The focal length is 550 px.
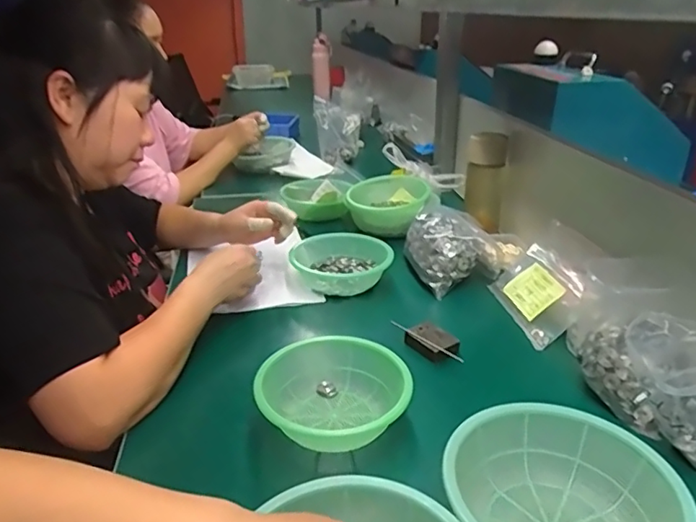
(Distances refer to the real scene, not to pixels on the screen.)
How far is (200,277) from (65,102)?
0.28 meters

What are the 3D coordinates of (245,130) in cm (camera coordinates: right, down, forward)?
(-27.1, -34.6, 144.1)

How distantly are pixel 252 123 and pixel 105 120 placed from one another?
0.82 m

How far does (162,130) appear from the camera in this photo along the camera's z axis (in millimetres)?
1664

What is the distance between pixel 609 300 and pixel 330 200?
58.4 centimetres

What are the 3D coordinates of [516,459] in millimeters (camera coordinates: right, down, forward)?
(165, 194, 535)

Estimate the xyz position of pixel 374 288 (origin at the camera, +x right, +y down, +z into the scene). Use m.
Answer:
(0.043, 0.044, 0.876)

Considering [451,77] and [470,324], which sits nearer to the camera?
[470,324]

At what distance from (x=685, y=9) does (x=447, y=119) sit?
92.7 centimetres

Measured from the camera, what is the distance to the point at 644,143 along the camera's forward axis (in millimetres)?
1078

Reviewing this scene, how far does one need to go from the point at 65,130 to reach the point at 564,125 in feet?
2.79

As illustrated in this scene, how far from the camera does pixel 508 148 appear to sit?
1.03 metres

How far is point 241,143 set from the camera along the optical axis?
145.0 cm

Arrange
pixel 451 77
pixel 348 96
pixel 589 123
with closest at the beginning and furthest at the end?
pixel 589 123
pixel 451 77
pixel 348 96

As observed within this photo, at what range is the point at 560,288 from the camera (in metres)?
0.77

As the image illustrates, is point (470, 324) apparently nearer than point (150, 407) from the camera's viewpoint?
No

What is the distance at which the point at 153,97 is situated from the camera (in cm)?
78.7

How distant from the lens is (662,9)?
1.317ft

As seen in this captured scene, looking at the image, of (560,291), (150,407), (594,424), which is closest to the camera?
(594,424)

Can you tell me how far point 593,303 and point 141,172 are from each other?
1.01 metres

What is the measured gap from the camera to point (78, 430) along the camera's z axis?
0.56m

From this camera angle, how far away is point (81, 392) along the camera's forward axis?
1.792 ft

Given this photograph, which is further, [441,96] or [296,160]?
[296,160]
